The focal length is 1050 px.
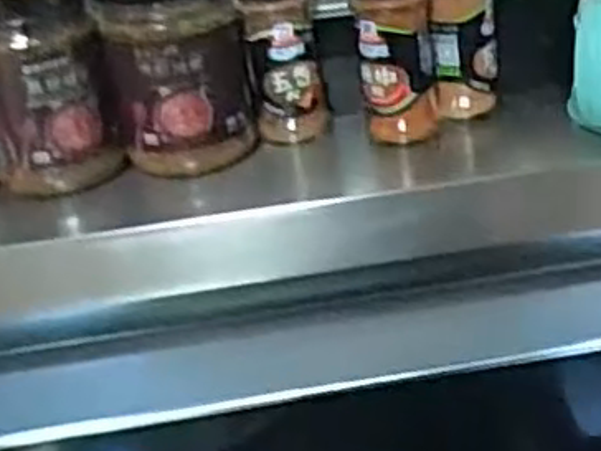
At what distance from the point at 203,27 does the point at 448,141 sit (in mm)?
145

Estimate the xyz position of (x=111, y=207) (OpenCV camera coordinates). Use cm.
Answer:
(-9.8, -1.0, 58.2)

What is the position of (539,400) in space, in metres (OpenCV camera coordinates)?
(0.204, 0.151, 0.889)

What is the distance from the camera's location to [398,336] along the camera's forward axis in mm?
952

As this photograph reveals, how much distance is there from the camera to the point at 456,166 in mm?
579

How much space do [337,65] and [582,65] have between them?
0.18 m

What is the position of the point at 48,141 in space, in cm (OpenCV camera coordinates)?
(-12.0, -4.1, 53.6)

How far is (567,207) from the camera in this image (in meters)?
0.96

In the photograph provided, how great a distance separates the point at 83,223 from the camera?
574 mm

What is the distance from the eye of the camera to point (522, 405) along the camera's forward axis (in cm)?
89.1

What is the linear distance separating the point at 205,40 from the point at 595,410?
534 millimetres

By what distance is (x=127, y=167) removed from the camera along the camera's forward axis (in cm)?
57.3

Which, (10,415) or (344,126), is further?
(10,415)

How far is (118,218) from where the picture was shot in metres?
0.58

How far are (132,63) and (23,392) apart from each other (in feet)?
1.49

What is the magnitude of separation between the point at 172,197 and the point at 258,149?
57 mm

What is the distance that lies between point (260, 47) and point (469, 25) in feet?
0.36

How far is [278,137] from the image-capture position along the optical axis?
0.57 m

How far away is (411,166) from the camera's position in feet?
1.87
